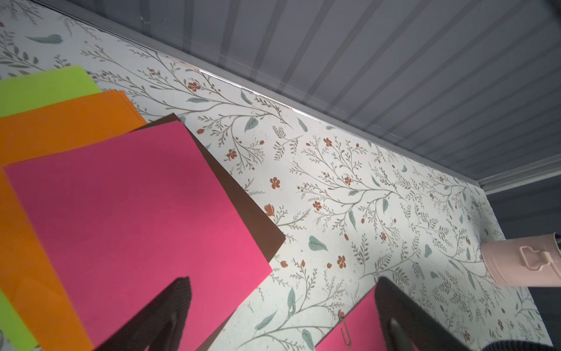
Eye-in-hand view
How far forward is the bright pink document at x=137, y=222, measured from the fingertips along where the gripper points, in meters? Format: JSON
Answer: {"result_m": 0.090}
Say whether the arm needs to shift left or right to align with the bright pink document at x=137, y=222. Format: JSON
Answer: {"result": "left"}
